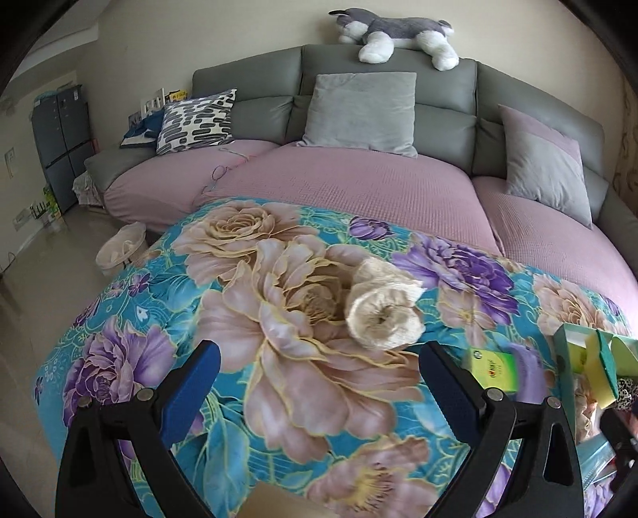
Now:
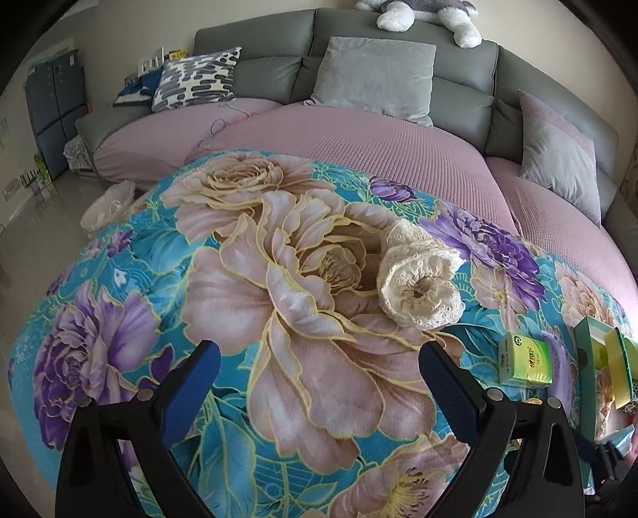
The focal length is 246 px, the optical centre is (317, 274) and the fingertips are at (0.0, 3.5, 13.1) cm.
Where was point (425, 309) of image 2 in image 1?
[383, 333]
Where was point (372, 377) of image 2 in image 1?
[341, 388]
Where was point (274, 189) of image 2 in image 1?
[267, 237]
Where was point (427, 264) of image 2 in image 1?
[388, 295]
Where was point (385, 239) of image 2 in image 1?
[353, 277]
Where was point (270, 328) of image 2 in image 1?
[263, 352]
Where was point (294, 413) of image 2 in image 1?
[279, 416]
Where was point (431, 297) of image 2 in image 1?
[389, 323]
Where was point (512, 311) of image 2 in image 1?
[479, 328]
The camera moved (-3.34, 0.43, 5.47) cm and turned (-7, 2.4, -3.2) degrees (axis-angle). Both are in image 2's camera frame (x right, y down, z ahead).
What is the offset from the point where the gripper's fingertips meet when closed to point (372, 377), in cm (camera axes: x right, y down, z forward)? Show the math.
Match in image 1: (341, 388)
Lens distortion: small
Corrected for the turn = (341, 388) rotated by (7, -2.4, 3.2) degrees = (324, 354)
Shift in x = 324 - 372 = -48 px
Pixels from centre = 324 - 317 = 7 px
Depth = (focal length * move right - pixels from centre * move ahead) / shift = (246 * (-3.34) - 7 * 5.47) / (-48) = (-821.64 - 38.29) / (-48) = -859.93 / (-48) = 17.9 cm
Right of the camera ~ 4.3 cm
Down from the camera ~ 8.2 cm
From the fingertips = (right, down, depth) - fingertips = (4.3, 8.2, 17.9) - (0.0, 3.5, 13.1) = (4.3, 4.7, 4.8) cm
If I closed now, would that point be between the fingertips? no
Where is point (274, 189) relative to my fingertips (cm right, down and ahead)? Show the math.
Match in image 1: (267, 237)
Lens distortion: small
Corrected for the turn = (267, 237) rotated by (7, -2.4, 3.2) degrees = (258, 202)
Shift in x = 258 - 274 = -16 px
Pixels from centre = 258 - 317 = -59 px
Depth = (focal length * move right - pixels from centre * move ahead) / shift = (246 * (-3.34) - (-59) * 5.47) / (-16) = (-821.64 - (-322.73)) / (-16) = -498.91 / (-16) = 31.2 cm
Right of the camera ~ -5.8 cm
Down from the camera ~ -11.4 cm
From the fingertips = (right, down, depth) - fingertips = (-5.8, -11.4, 31.2) - (0.0, 3.5, 13.1) = (-5.8, -14.9, 18.1) cm
If I closed now, would that point be between the fingertips? no
